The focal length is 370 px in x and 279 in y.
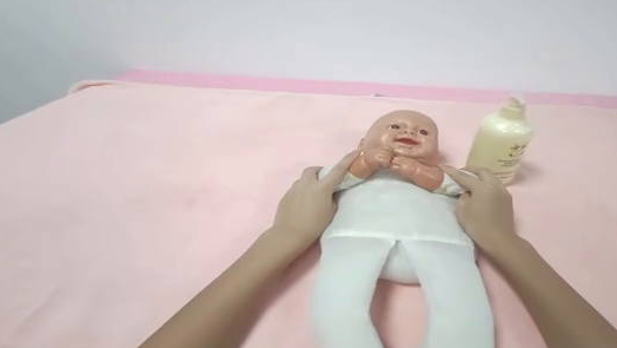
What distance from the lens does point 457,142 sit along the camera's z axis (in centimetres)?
59.9

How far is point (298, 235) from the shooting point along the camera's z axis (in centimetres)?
39.4

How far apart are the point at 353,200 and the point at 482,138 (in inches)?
8.49

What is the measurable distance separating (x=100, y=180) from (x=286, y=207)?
33.1cm

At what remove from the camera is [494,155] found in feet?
1.521

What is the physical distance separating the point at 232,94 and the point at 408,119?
48.4cm

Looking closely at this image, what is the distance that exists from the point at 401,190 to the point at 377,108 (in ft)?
1.232

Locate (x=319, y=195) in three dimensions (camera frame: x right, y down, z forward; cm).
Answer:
(1.5, 3.3, 42.8)

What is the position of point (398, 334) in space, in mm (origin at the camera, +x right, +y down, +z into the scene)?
(82, 191, 326)

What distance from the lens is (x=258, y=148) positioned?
65.6 cm

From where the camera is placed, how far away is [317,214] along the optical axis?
416mm

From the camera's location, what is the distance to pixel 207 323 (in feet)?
1.011

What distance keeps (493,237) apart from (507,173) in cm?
17.6

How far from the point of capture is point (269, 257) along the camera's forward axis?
36.9cm

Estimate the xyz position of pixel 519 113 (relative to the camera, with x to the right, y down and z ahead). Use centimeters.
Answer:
(26.6, -10.1, 42.3)

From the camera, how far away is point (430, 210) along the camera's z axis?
392 mm

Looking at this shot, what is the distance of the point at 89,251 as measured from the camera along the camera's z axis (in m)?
0.472
